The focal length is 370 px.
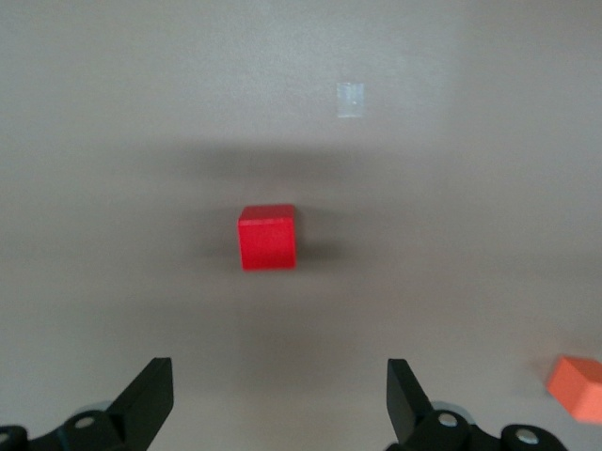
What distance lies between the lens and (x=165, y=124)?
33.8 centimetres

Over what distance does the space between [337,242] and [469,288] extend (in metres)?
0.159

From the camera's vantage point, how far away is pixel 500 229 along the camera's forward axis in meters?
0.381

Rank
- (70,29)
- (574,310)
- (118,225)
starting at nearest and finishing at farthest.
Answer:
(70,29) → (118,225) → (574,310)

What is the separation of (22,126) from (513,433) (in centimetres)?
42.5

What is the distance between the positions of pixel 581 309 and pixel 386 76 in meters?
0.347

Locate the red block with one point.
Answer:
(268, 236)

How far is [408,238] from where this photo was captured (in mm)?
381

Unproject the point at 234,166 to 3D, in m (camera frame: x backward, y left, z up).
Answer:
(-0.353, 0.067, 0.061)

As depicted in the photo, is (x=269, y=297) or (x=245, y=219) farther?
(x=269, y=297)

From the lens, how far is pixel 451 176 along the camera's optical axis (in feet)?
1.184

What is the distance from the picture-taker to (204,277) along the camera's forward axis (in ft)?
1.279

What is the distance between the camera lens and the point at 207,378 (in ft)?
1.416

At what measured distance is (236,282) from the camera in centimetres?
39.3

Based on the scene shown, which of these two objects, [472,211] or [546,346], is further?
[546,346]

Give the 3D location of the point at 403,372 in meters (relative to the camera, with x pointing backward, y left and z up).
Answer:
(-0.134, -0.037, -0.053)

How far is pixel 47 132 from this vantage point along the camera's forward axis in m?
0.337

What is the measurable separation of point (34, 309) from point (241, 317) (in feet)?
0.744
